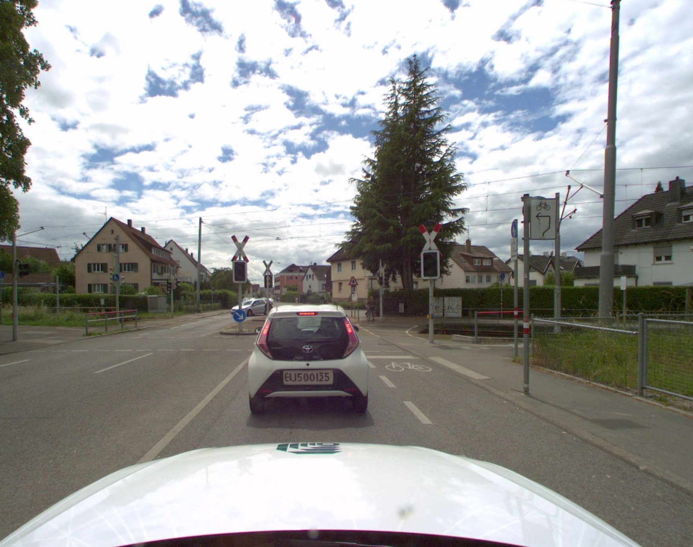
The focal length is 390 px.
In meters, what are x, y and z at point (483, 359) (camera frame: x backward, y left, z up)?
(-9.72, -3.27, -2.10)

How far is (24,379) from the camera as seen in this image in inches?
272

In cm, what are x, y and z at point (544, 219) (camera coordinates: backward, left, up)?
(-640, -299, 80)

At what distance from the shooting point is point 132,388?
20.3 ft

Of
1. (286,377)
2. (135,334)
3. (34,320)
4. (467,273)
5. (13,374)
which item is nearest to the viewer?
(286,377)

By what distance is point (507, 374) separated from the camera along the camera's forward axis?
7.80 metres

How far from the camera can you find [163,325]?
2219cm

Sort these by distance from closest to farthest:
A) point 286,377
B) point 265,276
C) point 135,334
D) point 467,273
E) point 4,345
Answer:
point 286,377 < point 4,345 < point 135,334 < point 265,276 < point 467,273

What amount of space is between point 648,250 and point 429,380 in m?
36.5

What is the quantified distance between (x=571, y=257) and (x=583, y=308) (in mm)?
65396

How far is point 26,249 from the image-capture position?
69168 millimetres

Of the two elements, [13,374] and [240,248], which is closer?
[13,374]

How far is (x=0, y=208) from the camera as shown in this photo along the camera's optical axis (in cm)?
1326

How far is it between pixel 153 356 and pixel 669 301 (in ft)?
89.5

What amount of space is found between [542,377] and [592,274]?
34516 mm

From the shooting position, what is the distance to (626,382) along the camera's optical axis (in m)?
6.63

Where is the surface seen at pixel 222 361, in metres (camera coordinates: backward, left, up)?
(-9.21, 3.14, -2.16)

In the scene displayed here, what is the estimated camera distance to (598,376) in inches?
279

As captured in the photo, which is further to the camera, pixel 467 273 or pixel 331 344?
pixel 467 273

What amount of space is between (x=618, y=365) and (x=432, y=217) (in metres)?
21.7

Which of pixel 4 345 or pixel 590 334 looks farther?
pixel 4 345

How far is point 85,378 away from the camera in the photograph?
7.05 metres

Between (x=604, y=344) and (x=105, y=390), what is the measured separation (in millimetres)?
9623
